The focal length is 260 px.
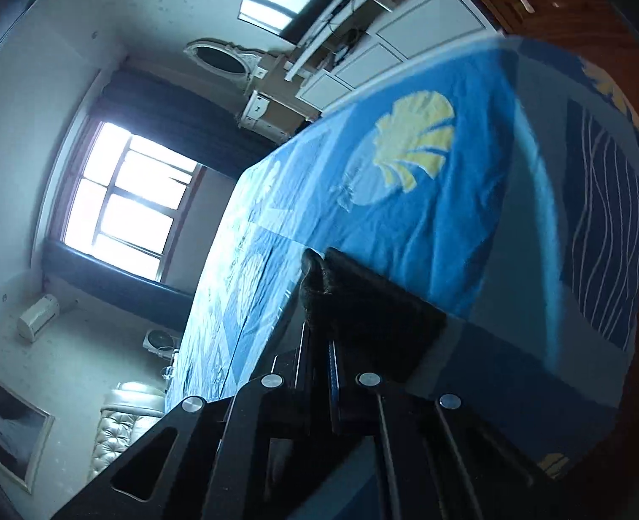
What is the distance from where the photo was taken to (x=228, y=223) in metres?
1.181

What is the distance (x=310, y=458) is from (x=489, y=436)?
0.147 meters

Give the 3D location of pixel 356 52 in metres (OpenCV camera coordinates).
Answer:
(0.190, -1.100, 1.033)

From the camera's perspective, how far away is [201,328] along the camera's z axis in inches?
33.85

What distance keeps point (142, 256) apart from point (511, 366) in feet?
12.000

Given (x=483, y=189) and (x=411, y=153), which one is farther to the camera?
(x=411, y=153)

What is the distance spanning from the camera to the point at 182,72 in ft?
7.609

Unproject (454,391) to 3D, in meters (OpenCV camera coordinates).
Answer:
(0.065, 0.063, 0.100)

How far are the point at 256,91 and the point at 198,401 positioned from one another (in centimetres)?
226.4

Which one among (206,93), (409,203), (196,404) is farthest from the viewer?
(206,93)

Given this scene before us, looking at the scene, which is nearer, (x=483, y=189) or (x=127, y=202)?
(x=483, y=189)

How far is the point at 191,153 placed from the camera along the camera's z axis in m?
2.588

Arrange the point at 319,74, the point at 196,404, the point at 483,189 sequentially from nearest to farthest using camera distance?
the point at 196,404 < the point at 483,189 < the point at 319,74

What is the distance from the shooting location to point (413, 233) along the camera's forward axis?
163 millimetres

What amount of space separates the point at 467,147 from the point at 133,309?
3.565m

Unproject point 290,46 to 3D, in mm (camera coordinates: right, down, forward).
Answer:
(-242, -1740, 1565)

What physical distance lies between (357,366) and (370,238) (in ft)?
0.425

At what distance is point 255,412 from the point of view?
0.062 m

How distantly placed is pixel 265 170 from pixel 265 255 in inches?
18.62

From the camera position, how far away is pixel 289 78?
1.518 metres

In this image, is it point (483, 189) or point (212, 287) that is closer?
point (483, 189)

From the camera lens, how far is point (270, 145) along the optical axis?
2932 millimetres

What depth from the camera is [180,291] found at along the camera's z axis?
9.663 ft
